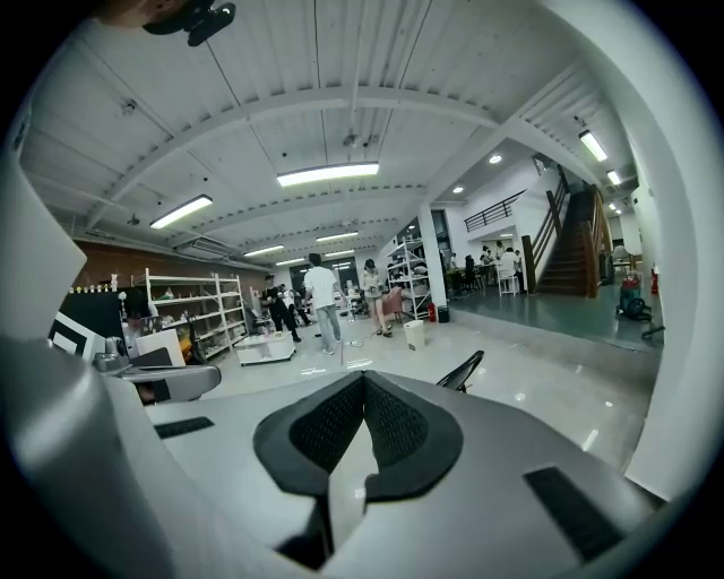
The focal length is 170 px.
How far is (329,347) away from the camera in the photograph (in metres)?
2.965

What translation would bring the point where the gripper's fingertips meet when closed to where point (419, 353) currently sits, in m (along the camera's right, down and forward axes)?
(0.784, 0.907, 2.238)

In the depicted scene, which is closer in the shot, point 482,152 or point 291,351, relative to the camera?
point 482,152

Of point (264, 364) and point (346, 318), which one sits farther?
point (346, 318)

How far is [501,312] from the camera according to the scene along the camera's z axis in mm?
2376

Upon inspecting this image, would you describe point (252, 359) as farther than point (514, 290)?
No

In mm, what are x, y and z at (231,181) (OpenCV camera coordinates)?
(-1935, -1530, 1849)

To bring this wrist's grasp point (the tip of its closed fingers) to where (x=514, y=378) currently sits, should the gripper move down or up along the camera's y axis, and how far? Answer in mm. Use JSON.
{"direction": "down", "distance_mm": 838}

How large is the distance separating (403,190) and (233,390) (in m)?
4.513

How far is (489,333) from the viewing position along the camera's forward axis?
91.92 inches

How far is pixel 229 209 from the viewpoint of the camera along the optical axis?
8.215 feet

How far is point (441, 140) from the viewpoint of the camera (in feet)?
6.062

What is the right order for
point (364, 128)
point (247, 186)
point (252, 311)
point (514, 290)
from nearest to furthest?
point (364, 128) → point (247, 186) → point (514, 290) → point (252, 311)

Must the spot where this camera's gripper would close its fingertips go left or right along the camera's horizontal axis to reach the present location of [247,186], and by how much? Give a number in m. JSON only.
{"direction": "left", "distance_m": 1.811}

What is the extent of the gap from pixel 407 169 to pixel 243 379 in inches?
171.62

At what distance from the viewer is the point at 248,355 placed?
261.8 centimetres

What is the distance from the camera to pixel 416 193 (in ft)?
10.589

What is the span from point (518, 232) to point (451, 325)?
265.8cm

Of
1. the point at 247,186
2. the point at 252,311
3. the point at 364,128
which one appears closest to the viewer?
the point at 364,128

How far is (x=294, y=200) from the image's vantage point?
2.895 meters

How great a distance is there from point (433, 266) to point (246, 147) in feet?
12.624

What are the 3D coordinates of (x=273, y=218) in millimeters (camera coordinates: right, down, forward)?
(-2121, -1579, 3492)

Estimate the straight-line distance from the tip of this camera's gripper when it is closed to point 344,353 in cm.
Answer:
295.6

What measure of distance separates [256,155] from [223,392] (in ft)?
10.365

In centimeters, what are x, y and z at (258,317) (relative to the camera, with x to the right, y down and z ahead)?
(-338.7, 93.7, 485.2)

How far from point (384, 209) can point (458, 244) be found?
132.33 inches

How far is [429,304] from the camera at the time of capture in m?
3.739
